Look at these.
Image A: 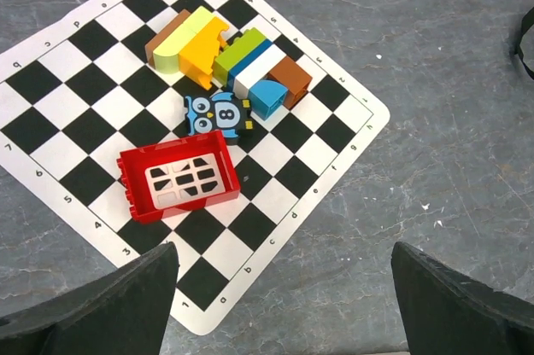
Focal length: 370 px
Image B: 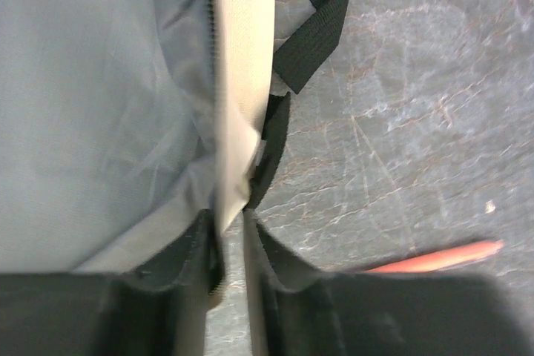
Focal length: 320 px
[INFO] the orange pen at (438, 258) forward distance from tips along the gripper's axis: 1.8 centimeters
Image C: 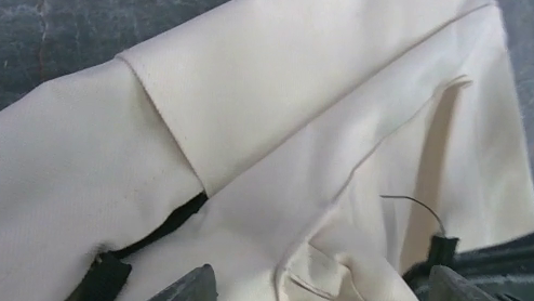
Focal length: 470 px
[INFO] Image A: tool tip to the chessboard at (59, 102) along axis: 23.1 centimeters
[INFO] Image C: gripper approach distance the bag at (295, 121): 8.0 centimeters
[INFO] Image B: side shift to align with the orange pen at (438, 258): right 14.9 centimeters
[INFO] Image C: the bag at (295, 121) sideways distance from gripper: left 1.2 centimeters
